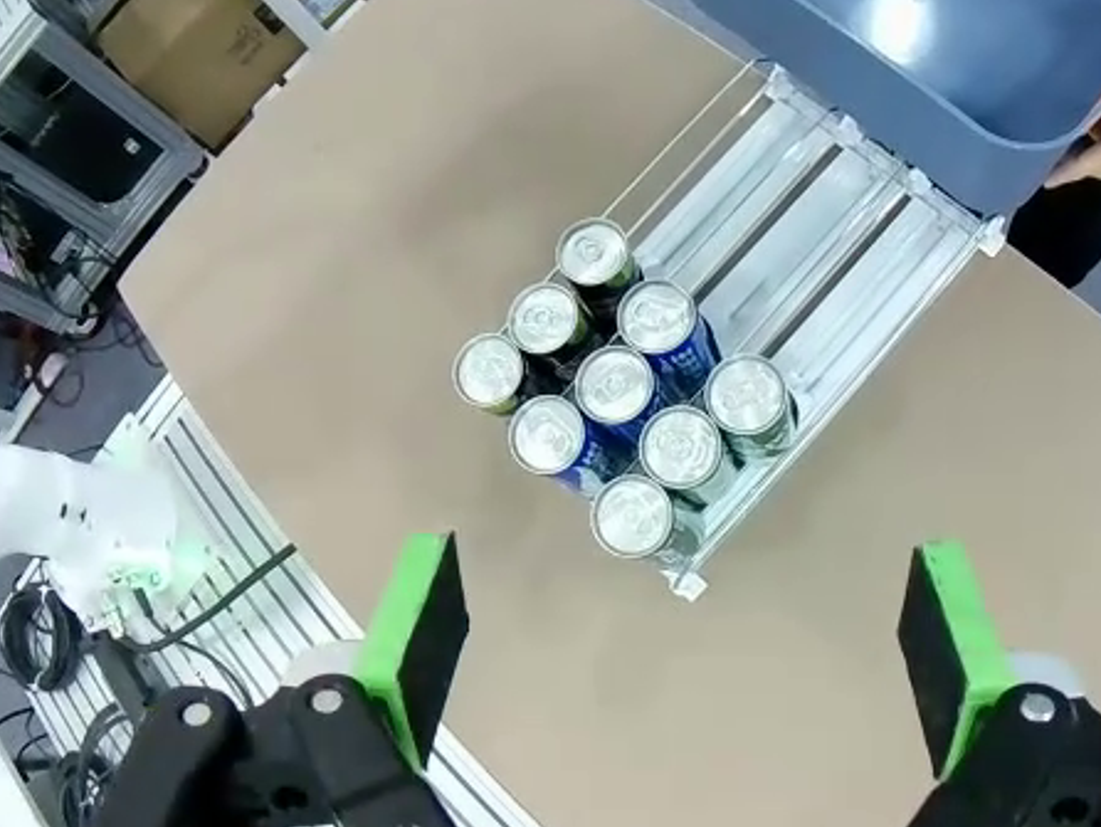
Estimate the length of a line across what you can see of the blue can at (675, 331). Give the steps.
True size ≈ 4.5 cm
Opposite edges: (647, 358), (698, 311)
Size in the image = √((698 - 647)² + (358 - 311)²) = 69 px
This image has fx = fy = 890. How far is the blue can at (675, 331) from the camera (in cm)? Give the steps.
Depth = focal length × true size / size in the image = 890 × 4.5 / 69 = 58.0 cm
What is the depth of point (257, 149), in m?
0.876
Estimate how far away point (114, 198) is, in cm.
184.7
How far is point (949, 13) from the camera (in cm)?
51.8
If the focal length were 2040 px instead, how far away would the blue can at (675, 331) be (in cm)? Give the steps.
Depth = focal length × true size / size in the image = 2040 × 4.5 / 69 = 133.0 cm
